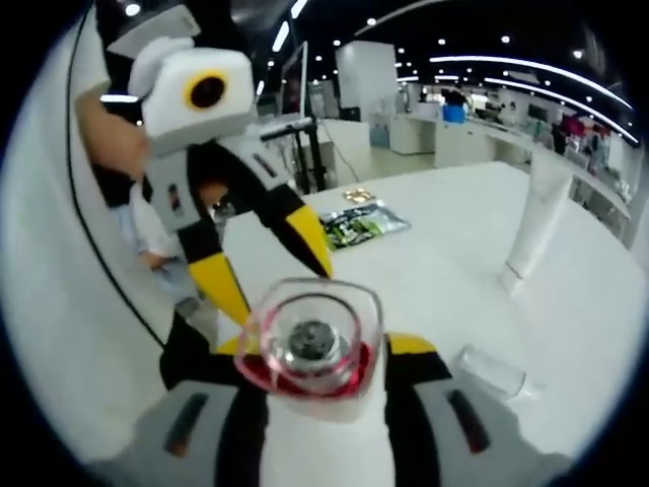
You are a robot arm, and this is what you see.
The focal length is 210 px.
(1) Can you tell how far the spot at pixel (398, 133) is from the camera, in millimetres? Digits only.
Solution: 3205
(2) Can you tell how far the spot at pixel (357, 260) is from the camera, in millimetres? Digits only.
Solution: 314
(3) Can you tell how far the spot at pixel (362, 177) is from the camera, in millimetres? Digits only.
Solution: 2112
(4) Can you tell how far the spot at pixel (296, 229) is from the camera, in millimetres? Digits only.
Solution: 133
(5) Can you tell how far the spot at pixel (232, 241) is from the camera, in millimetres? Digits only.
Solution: 400
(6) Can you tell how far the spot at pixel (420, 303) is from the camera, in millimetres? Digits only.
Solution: 234
